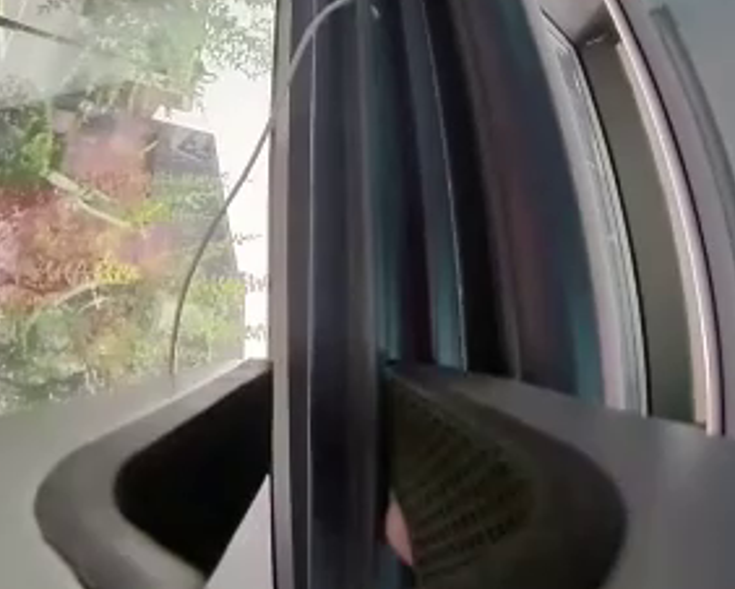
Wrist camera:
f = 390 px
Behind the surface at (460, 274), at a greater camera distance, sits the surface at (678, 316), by 18.7in.
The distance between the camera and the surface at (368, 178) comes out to 4.8in.
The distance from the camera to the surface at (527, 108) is 4.8in.
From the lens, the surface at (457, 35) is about 4.9in away.
